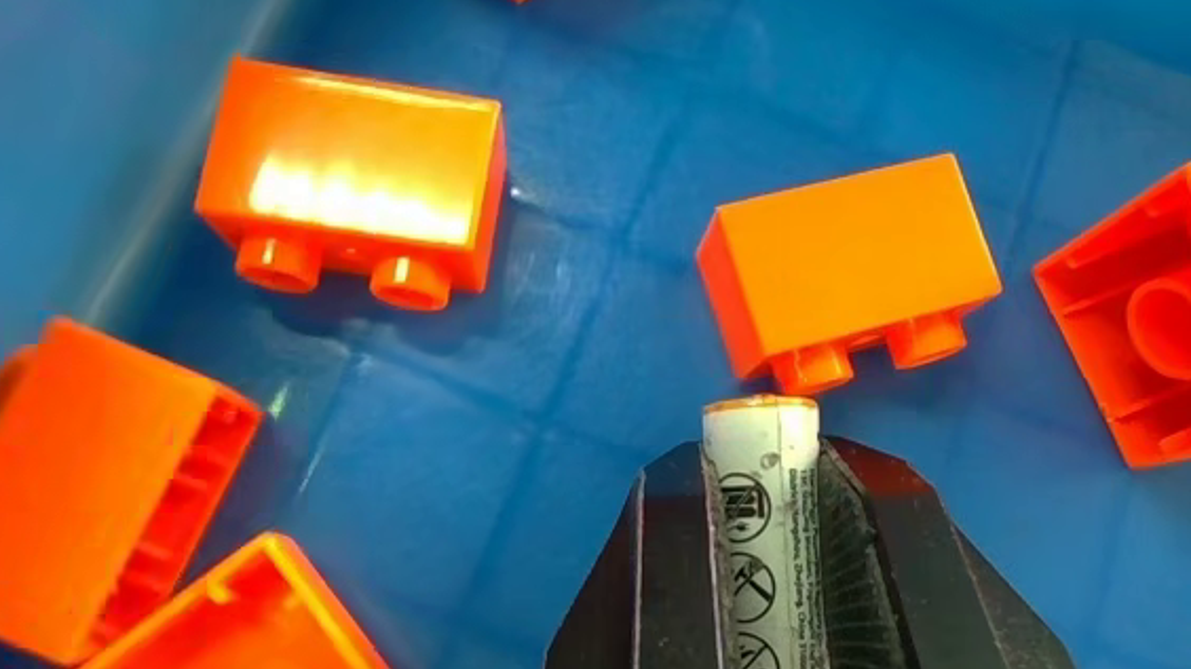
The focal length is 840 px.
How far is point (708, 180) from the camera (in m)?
0.120
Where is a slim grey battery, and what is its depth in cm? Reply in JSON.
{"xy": [761, 442], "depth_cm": 9.4}
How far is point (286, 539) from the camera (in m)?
0.095
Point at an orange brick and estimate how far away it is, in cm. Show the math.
Pixel: (112, 448)
Edge pixels: (22, 647), (148, 353)
Span in the image = sqrt((148 - 22)^2 + (647 - 353)^2) = 320 px
Physical span ≈ 3.2 cm
Depth = focal length * physical span / span in the image = 840 * 3.2 / 320 = 8.4 cm
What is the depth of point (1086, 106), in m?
0.128
